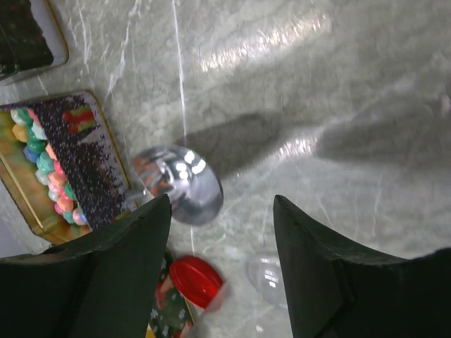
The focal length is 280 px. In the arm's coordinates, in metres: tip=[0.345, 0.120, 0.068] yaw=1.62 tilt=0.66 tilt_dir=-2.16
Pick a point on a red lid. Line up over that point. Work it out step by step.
Red lid: pixel (194, 278)
Where the gripper would land: (266, 161)
Error right in the image ≈ -0.069 m
Error up in the image ≈ -0.156 m
Image right, in the arm's axes = (cos(yaw), sin(yaw)) = (cos(1.62), sin(1.62)) = (-0.049, 0.999)
Image up, in the arm's axes = (-sin(yaw), cos(yaw)) = (-0.999, -0.049)
Move = error right * image right + error up * image up = -0.069 * (-0.049, 0.999) + (-0.156) * (-0.999, -0.049) = (0.159, -0.061) m
New position = tip + move = (0.345, 0.120) + (0.159, -0.061) = (0.504, 0.059) m
Length of the move = sqrt(0.159^2 + (-0.061)^2) = 0.170 m
Lined up before moving (within 0.02 m)? 0.170 >= 0.02, so no
